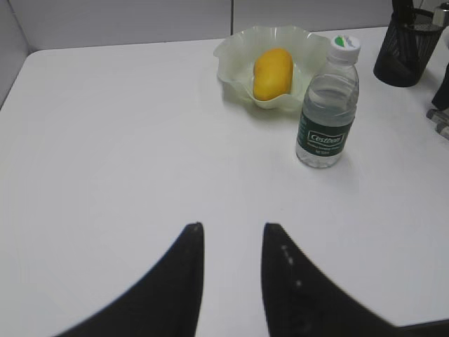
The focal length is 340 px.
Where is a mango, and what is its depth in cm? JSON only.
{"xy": [273, 68], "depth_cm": 52.7}
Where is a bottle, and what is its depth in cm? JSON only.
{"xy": [330, 104], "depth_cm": 38.6}
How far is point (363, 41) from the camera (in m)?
0.681
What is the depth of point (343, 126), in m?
0.404
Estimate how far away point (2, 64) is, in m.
0.560
